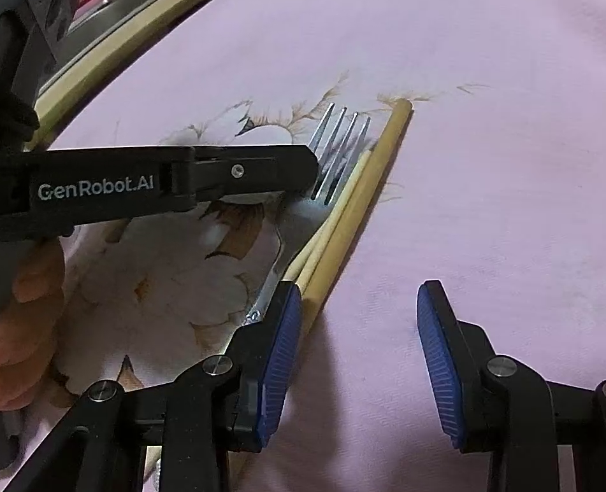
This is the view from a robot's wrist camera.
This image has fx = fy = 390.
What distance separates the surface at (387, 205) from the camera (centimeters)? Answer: About 15.4 cm from the camera.
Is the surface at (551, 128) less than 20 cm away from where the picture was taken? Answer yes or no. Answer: Yes.
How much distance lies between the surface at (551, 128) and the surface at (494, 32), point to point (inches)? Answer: That's roughly 3.6 in.
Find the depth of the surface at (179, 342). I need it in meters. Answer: Maybe 0.148 m.
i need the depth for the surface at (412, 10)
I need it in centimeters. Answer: Its depth is about 22.9 cm.
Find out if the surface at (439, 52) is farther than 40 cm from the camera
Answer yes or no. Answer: No.
